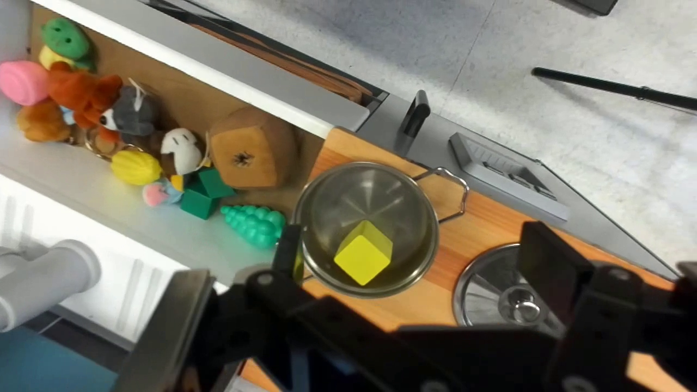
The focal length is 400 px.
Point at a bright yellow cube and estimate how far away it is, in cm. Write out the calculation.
Location: (362, 255)
Endpoints: (346, 274), (382, 233)
Size in the image = √((382 - 346)² + (274 - 233)²) = 55 px
Actual size ≈ 3.9 cm
Depth = focal length × actual size / size in the image = 400 × 3.9 / 55 = 28.4 cm
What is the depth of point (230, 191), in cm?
39.7
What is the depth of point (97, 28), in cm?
30.4
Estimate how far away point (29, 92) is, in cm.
38.1
